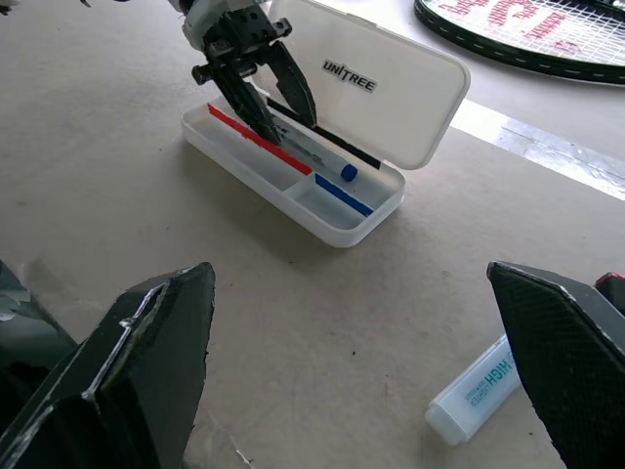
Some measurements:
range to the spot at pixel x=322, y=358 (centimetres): 22.2
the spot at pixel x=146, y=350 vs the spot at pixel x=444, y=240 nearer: spot at pixel x=146, y=350
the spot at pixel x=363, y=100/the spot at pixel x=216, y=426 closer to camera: spot at pixel x=216, y=426
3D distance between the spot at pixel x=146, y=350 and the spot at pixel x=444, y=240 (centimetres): 24.9
